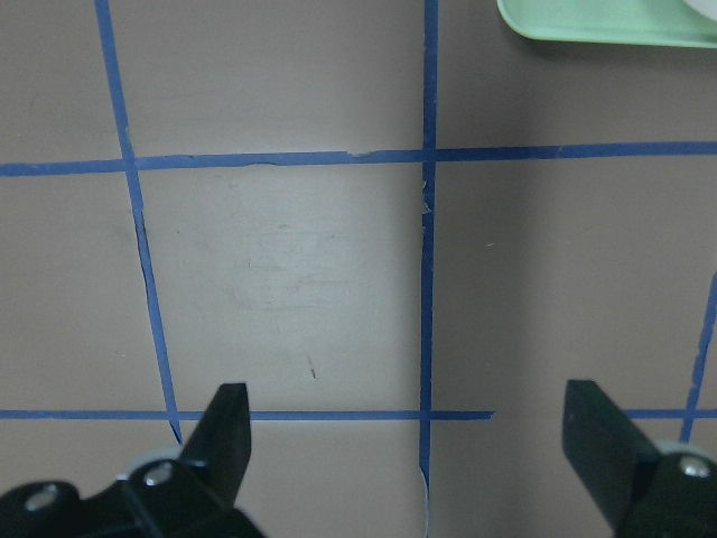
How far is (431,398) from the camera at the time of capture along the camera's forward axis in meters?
0.480

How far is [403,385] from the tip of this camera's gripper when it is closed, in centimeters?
32.5

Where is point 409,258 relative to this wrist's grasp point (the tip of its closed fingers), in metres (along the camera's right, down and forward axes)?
(0.023, -0.046, 0.277)

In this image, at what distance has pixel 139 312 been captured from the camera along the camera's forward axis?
463 mm

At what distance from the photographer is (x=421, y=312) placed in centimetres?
45.2

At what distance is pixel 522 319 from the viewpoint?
0.451 meters

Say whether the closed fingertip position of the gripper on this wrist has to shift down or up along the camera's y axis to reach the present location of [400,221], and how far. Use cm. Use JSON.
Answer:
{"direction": "up", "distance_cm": 7.6}

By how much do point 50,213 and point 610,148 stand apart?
1.489 feet

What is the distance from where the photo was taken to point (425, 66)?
15.23 inches

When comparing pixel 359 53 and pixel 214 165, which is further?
pixel 214 165

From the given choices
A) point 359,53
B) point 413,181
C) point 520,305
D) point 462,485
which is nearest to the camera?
point 359,53

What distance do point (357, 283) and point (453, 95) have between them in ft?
0.550

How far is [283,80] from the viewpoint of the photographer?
0.394 metres

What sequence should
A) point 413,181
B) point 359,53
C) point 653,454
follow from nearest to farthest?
point 653,454 → point 359,53 → point 413,181

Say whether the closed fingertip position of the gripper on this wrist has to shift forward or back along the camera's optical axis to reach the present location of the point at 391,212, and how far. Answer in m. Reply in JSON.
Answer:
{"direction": "forward", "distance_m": 0.265}

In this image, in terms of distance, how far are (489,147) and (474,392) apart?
21.9cm

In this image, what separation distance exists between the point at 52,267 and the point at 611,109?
474mm

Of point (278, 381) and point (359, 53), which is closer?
point (359, 53)

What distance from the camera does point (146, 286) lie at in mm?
455

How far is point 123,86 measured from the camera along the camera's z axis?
0.400 metres

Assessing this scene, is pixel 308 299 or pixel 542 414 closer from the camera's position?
pixel 308 299

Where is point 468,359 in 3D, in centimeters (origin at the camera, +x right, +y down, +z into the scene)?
(9.0, 8.1, 46.5)

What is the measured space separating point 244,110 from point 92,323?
238 mm

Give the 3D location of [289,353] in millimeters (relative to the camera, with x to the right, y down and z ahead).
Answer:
(-70, 77, 470)

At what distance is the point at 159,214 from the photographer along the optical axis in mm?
432

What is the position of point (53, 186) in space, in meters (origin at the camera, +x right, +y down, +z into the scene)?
(-0.258, -0.066, 0.428)

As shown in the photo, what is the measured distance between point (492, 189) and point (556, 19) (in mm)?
128
